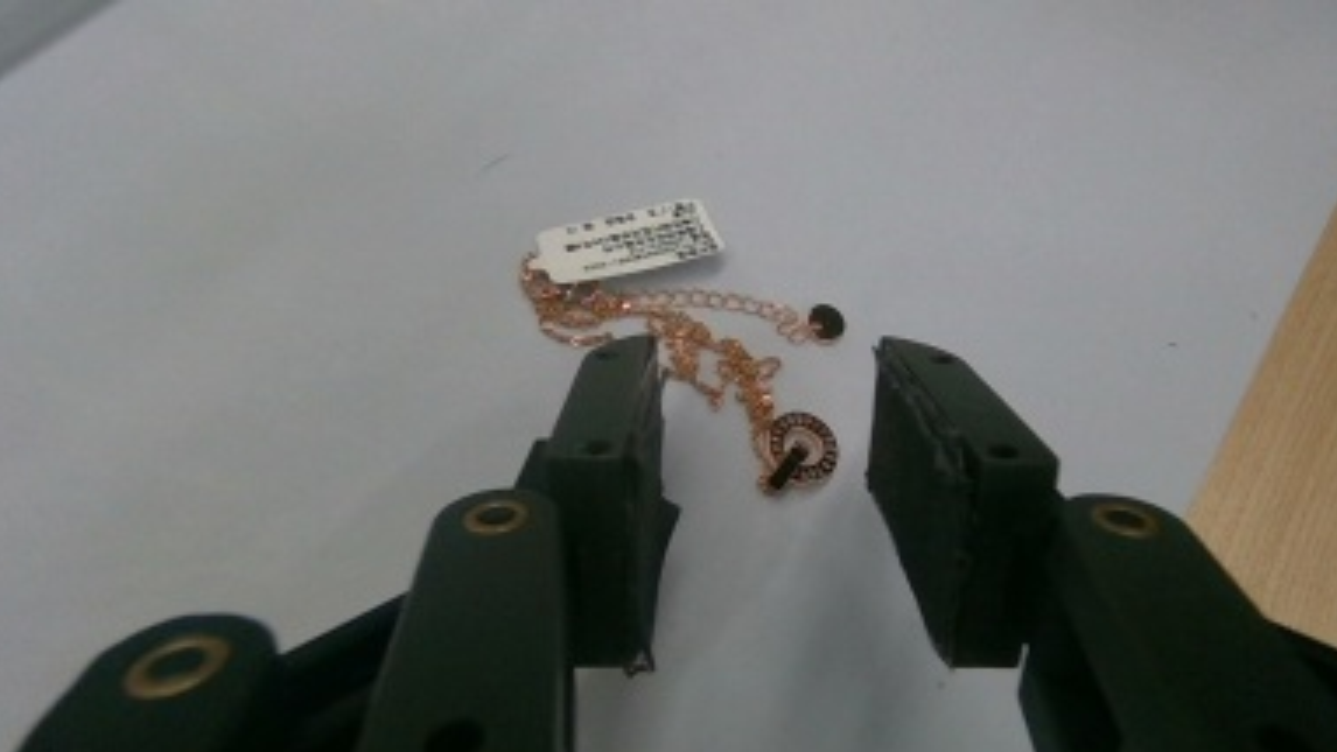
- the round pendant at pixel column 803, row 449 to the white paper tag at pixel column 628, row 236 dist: 2in
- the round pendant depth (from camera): 5in
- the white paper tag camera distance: 5in
